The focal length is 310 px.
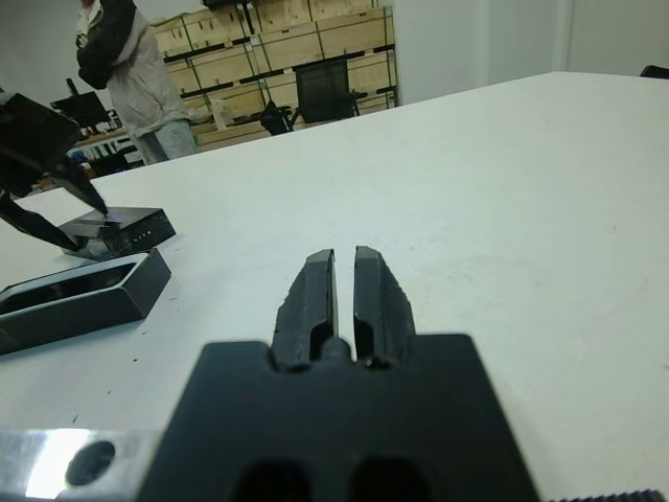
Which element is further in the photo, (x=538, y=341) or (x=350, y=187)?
(x=350, y=187)

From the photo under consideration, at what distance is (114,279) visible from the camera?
0.180m

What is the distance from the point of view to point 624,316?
12.0cm

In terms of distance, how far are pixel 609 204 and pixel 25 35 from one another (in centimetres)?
448.6

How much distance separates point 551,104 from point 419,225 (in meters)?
0.400

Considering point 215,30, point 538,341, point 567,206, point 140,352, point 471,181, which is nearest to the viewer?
point 538,341

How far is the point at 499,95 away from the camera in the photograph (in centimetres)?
56.3

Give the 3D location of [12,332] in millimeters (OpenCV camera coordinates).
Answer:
(-186, 35, 167)

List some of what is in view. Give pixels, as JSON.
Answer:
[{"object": "person", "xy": [131, 78]}]

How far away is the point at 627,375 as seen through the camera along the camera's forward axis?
3.88 inches

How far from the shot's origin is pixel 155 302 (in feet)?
0.621

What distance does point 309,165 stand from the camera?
41.3 centimetres

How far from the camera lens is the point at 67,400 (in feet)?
0.435

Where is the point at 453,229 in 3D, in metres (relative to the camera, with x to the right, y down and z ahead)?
(0.071, -0.026, 0.203)

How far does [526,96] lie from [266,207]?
1.625 feet

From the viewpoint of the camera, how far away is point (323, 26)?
2423 mm

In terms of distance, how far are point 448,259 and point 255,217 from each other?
0.619 feet

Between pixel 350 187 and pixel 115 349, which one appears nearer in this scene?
pixel 115 349
